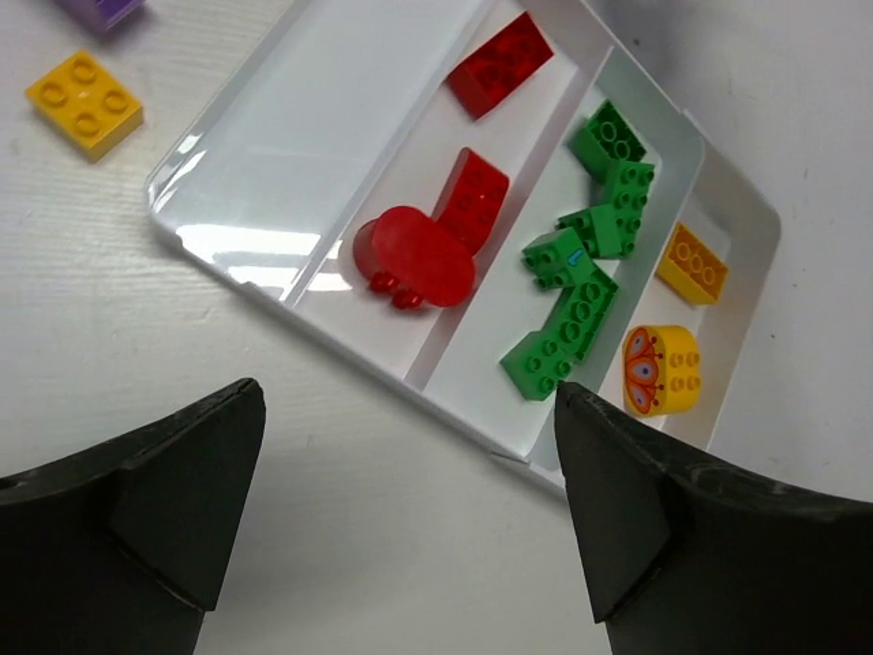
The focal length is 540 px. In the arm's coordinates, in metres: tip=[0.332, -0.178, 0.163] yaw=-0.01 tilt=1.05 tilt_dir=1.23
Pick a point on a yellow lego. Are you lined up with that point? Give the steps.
Yellow lego: at (79, 98)
Where the gripper would land if lowered vertically: (280, 384)
Error right in the image: about -0.094 m
Error up in the image: about 0.123 m
Image right, in the arm's axes = (cos(yaw), sin(yaw)) = (cos(-0.01), sin(-0.01)) = (1.000, -0.010)
Image up, in the arm's axes = (-sin(yaw), cos(yaw)) = (0.010, 1.000)
Move = error right * image right + error up * image up = -0.094 * (1.000, -0.010) + 0.123 * (0.010, 1.000) = (-0.093, 0.124) m
New position = tip + move = (0.332, -0.178) + (-0.093, 0.124) = (0.239, -0.054) m
Distance to move = sqrt((-0.093)^2 + 0.124^2) = 0.155 m
Lined up (within 0.02 m)? 0.155 >= 0.02, so no
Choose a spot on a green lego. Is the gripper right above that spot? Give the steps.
Green lego: at (535, 365)
Where the gripper would land if lowered vertically: (280, 384)
Error right in the image: about 0.147 m
Error up in the image: about 0.010 m
Image right, in the arm's axes = (cos(yaw), sin(yaw)) = (cos(-0.01), sin(-0.01)) = (1.000, -0.010)
Image up, in the arm's axes = (-sin(yaw), cos(yaw)) = (0.010, 1.000)
Move = error right * image right + error up * image up = 0.147 * (1.000, -0.010) + 0.010 * (0.010, 1.000) = (0.147, 0.009) m
New position = tip + move = (0.332, -0.178) + (0.147, 0.009) = (0.479, -0.169) m
Distance to move = sqrt(0.147^2 + 0.009^2) = 0.147 m
Lined up (within 0.02 m)? 0.147 >= 0.02, so no
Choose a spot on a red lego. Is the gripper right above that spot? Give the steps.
Red lego: at (516, 51)
Where the gripper would land if lowered vertically: (280, 384)
Error right in the image: about 0.129 m
Error up in the image: about 0.201 m
Image right, in the arm's axes = (cos(yaw), sin(yaw)) = (cos(-0.01), sin(-0.01)) = (1.000, -0.010)
Image up, in the arm's axes = (-sin(yaw), cos(yaw)) = (0.010, 1.000)
Move = error right * image right + error up * image up = 0.129 * (1.000, -0.010) + 0.201 * (0.010, 1.000) = (0.131, 0.200) m
New position = tip + move = (0.332, -0.178) + (0.131, 0.200) = (0.463, 0.022) m
Distance to move = sqrt(0.131^2 + 0.200^2) = 0.239 m
Lined up (within 0.02 m)? 0.239 >= 0.02, so no
